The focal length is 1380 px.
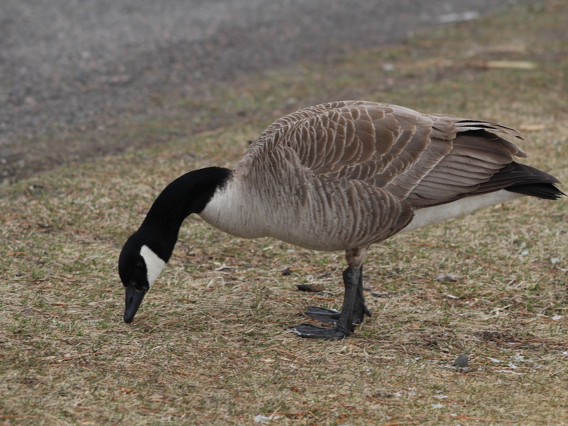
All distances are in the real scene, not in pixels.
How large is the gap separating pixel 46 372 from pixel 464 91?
12462mm

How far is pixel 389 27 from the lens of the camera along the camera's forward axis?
25812mm

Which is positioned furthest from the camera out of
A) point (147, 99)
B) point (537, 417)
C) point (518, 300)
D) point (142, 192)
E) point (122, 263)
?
point (147, 99)

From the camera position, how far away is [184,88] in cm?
1925

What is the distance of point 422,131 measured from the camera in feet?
28.4

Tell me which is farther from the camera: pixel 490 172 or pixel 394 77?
pixel 394 77

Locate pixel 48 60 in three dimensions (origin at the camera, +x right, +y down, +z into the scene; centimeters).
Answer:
(-341, -220, 1995)

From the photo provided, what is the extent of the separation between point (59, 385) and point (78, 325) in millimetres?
1324

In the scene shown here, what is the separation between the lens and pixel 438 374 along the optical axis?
7599mm

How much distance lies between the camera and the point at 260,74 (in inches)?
810

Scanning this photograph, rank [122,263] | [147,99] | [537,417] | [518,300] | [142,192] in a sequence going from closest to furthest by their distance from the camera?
[537,417] < [122,263] < [518,300] < [142,192] < [147,99]

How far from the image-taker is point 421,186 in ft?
27.6

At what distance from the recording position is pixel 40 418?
20.9ft

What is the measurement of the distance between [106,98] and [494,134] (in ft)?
32.5

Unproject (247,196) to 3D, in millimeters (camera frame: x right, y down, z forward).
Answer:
(-222, -98, 8322)

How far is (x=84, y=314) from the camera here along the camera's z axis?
8542mm

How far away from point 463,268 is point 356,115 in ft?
6.95

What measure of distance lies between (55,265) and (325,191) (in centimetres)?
259

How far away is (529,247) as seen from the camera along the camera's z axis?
10945 mm

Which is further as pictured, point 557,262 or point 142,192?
point 142,192

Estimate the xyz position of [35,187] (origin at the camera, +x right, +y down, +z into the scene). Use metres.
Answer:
(-2.25, -0.23, 12.47)

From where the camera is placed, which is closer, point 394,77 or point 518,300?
point 518,300

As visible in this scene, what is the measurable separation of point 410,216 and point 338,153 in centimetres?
63
